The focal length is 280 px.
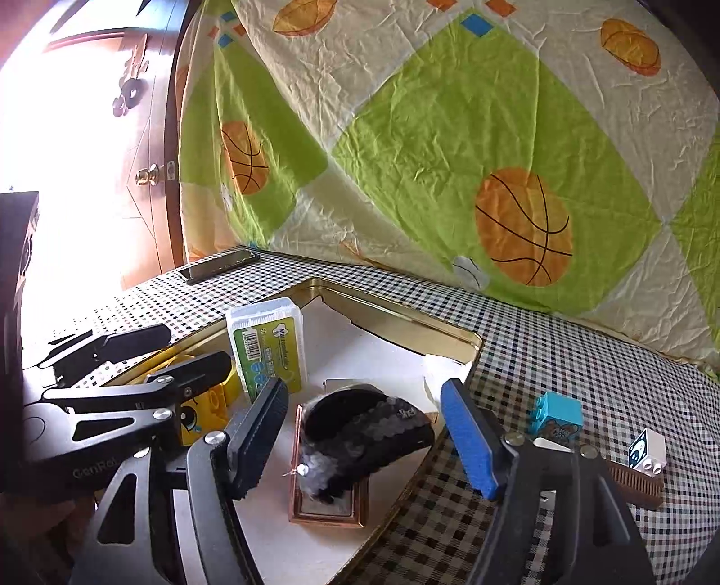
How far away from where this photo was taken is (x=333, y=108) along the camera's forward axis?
34.8cm

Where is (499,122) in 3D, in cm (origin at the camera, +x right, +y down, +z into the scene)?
(17.8, -24.5, 26.8)

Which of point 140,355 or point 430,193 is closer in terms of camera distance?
point 140,355

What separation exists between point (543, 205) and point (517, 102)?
5.77 inches

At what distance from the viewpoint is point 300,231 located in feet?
1.594

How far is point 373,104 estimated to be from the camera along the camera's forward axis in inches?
12.72

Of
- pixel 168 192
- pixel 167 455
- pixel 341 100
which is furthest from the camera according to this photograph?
pixel 168 192

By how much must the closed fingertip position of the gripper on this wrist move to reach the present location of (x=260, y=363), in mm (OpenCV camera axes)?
(-72, 0, 50)

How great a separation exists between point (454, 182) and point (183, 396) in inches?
14.78

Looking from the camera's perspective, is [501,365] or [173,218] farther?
[173,218]

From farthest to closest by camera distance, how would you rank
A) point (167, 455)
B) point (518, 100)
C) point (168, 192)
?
point (168, 192) > point (518, 100) > point (167, 455)

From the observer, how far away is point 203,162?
1.656 ft

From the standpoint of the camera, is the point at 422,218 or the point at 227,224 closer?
the point at 422,218

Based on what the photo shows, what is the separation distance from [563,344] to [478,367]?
0.511 feet

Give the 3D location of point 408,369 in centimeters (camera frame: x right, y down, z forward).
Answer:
(4.2, 5.5, 25.1)

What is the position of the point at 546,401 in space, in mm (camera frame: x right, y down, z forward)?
(151, 75, 183)

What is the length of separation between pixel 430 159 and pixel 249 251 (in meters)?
0.393

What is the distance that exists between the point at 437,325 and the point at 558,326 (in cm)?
25.5

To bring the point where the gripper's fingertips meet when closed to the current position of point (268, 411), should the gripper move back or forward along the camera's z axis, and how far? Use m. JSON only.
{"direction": "back", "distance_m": 0.040}

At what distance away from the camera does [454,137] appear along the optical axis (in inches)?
11.97

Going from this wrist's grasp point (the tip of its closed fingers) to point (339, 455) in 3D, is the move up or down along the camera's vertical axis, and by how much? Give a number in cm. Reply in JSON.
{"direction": "down", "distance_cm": 2.3}

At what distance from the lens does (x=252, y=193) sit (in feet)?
1.558

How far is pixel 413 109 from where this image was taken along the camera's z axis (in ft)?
1.003

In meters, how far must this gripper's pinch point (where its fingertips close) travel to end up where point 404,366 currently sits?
0.132

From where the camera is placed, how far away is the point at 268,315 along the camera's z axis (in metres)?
0.173

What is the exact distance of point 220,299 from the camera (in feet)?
1.195

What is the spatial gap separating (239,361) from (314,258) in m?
0.359
